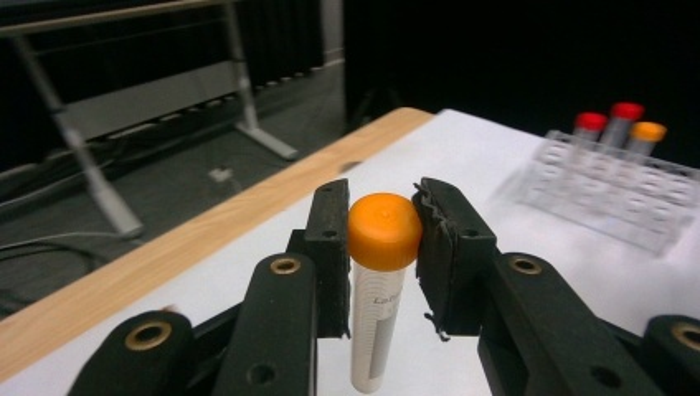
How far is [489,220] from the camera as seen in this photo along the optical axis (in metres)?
0.434

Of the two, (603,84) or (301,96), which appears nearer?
(603,84)

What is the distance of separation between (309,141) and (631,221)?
1596mm

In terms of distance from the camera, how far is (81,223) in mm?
1396

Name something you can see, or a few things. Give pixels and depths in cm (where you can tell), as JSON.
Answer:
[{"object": "tube", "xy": [380, 286], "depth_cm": 9.6}, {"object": "clear rack", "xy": [610, 193]}, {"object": "worktop", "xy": [461, 165], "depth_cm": 53.0}]

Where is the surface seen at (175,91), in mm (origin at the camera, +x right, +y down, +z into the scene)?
(-776, -479, 1590)

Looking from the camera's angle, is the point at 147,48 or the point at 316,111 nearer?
the point at 147,48

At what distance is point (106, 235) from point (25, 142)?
0.765m

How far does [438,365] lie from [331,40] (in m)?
2.749

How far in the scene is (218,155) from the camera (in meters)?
1.755

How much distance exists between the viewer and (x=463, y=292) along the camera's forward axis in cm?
7.5

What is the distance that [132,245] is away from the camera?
1294 millimetres

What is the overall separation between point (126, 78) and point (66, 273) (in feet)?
3.220

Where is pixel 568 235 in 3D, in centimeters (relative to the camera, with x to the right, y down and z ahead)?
(25.2, 4.2, 41.0)

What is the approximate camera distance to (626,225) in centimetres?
40.8

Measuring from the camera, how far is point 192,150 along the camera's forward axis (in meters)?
1.801

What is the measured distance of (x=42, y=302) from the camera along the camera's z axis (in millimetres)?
372

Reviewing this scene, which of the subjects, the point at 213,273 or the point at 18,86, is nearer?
the point at 213,273
